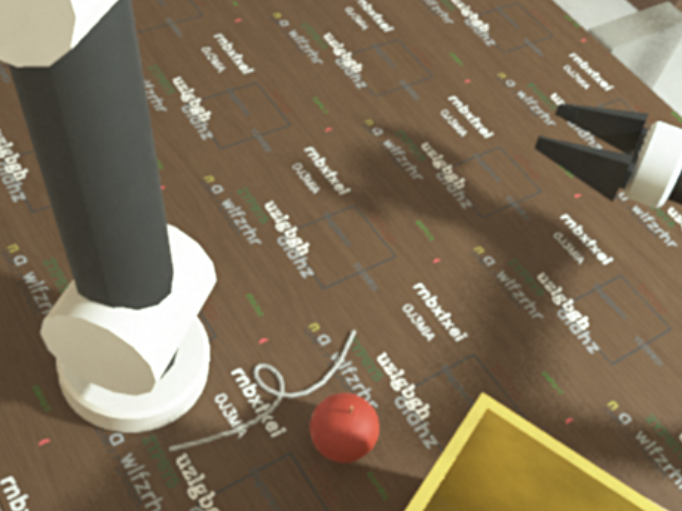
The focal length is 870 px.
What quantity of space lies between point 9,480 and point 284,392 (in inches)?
10.06

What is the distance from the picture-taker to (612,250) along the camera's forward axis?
3.388ft

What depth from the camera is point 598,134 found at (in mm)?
954

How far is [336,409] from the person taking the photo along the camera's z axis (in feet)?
2.565

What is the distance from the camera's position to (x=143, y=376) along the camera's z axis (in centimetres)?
71.7

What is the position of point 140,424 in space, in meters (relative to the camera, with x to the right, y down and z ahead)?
(-0.179, 0.151, 0.784)

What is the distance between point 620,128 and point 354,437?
0.448 metres

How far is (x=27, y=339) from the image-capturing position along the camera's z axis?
0.838m

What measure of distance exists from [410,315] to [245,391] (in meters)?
0.198

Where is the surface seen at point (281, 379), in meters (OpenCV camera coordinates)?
(-0.058, 0.121, 0.851)

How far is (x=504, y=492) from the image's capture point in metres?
0.738

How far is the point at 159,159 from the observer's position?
39.50 inches

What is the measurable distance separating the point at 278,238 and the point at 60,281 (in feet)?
0.763

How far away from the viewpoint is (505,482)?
726 millimetres

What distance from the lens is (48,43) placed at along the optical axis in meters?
0.470

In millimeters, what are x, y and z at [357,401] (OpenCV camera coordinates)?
(15, 132, 791)
